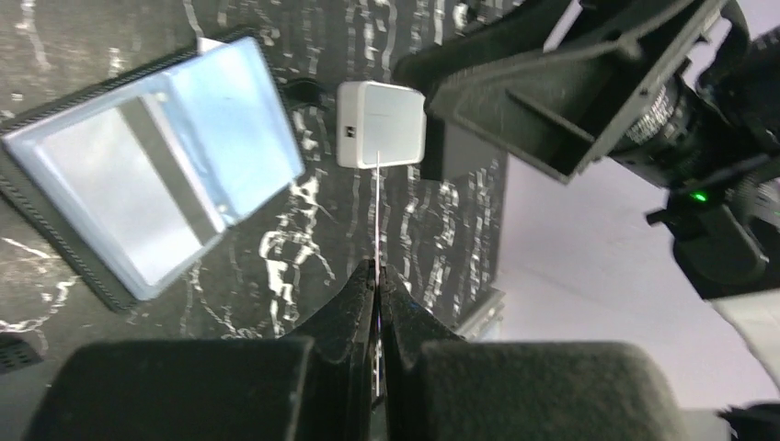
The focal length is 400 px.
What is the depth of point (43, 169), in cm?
16.6
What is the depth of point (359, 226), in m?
0.378
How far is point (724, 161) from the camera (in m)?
0.245
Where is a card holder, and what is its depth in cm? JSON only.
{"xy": [147, 161], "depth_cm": 19.8}
